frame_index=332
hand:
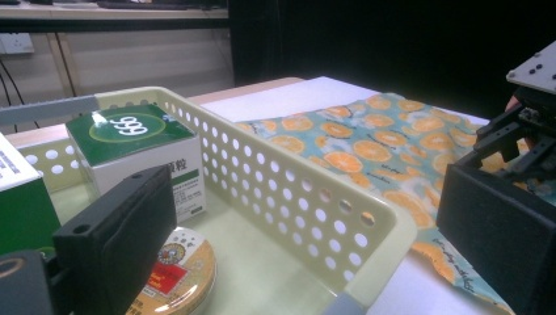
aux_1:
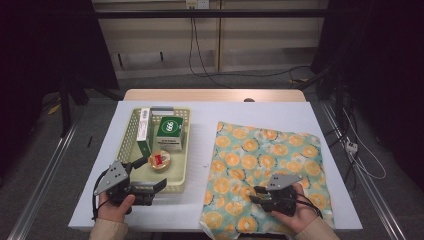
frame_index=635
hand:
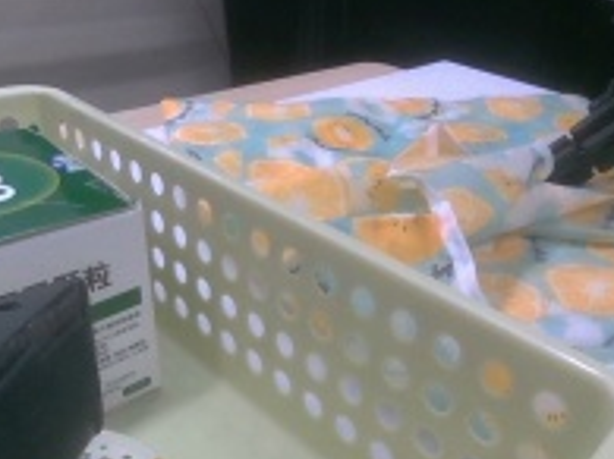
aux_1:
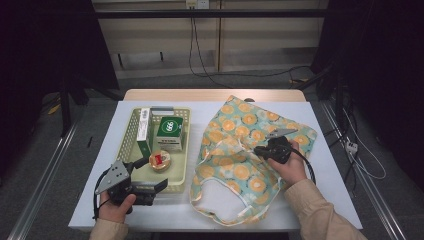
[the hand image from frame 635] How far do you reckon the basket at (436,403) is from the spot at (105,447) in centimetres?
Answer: 9.5 centimetres
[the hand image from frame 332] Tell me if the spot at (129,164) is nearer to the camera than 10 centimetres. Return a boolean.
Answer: false
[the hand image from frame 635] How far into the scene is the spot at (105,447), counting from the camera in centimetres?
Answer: 19.6 centimetres
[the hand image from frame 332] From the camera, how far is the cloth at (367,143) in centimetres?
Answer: 39.5 centimetres
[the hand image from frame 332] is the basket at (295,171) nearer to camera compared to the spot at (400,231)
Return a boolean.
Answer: false
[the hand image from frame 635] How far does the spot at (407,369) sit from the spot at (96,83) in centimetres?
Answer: 164.6 centimetres
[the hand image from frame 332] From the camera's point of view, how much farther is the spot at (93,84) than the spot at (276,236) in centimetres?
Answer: 110.2 centimetres
